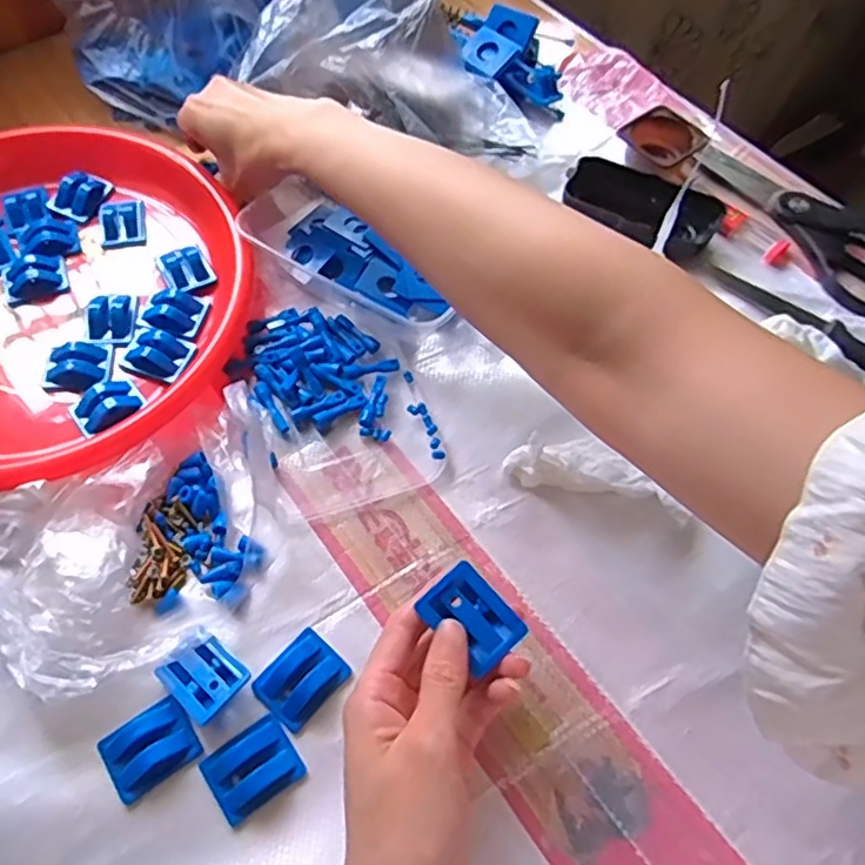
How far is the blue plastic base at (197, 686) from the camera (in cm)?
36.4
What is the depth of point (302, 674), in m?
0.365
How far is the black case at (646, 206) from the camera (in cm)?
51.4
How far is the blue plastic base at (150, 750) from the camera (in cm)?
35.2
